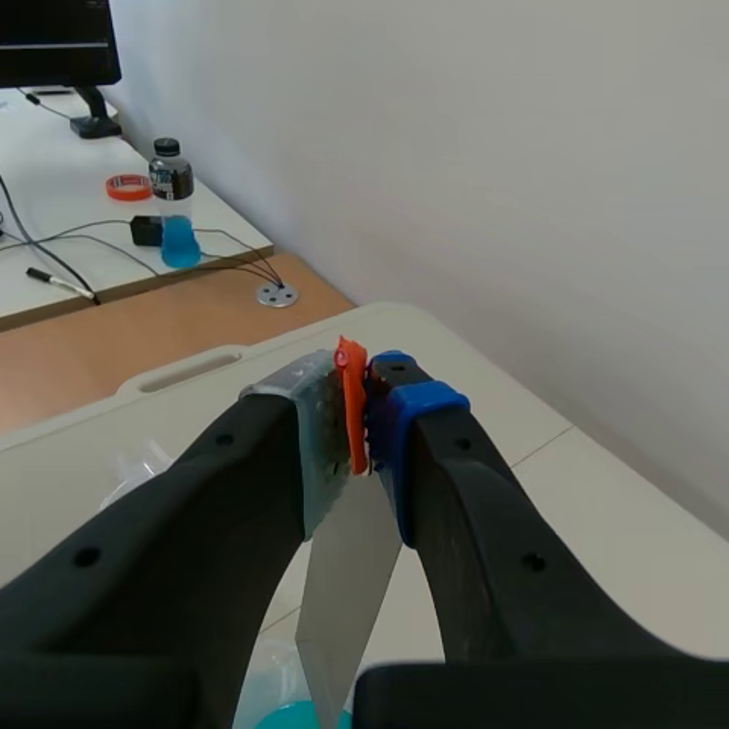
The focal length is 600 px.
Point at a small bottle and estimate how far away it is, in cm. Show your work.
Pixel: (175, 222)
Edge pixels: (166, 139), (182, 267)
Span in the image = √((182 − 166)² + (267 − 139)²) = 129 px
Physical span ≈ 22.7 cm
Distance from the camera = focal length × physical span / span in the image = 600 × 22.7 / 129 = 105.6 cm
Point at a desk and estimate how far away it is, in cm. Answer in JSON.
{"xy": [63, 289], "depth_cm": 98.2}
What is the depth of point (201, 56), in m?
1.166
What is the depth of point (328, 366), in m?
0.118
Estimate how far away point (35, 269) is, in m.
1.004
